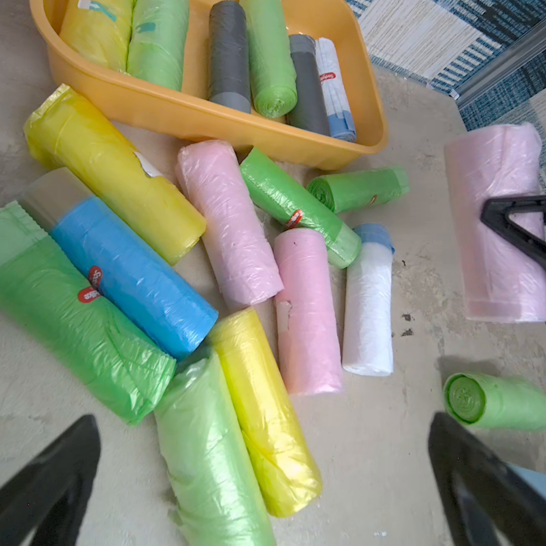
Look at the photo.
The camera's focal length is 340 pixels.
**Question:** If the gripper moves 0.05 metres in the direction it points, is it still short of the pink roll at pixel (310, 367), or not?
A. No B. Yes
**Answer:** B

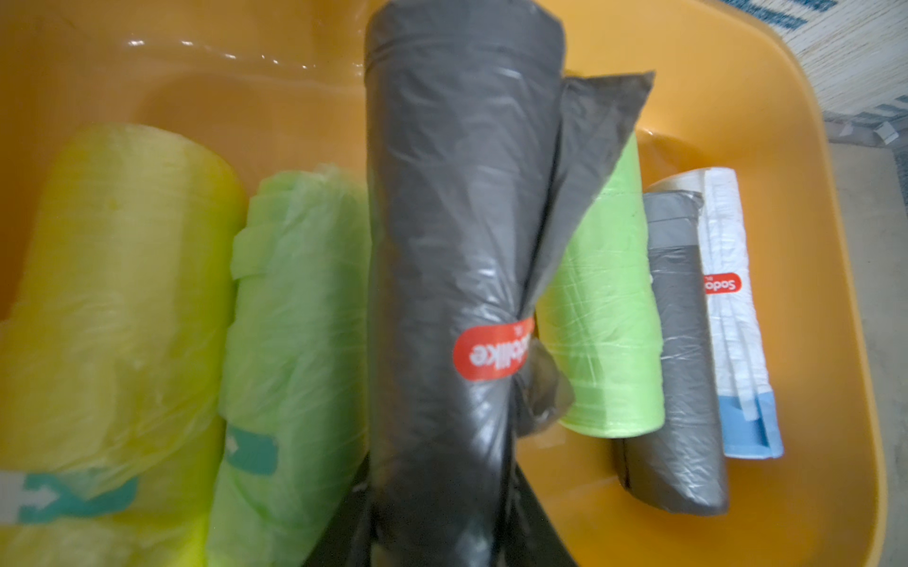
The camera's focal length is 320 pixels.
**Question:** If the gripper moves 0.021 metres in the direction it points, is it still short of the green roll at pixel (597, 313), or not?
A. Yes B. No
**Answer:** A

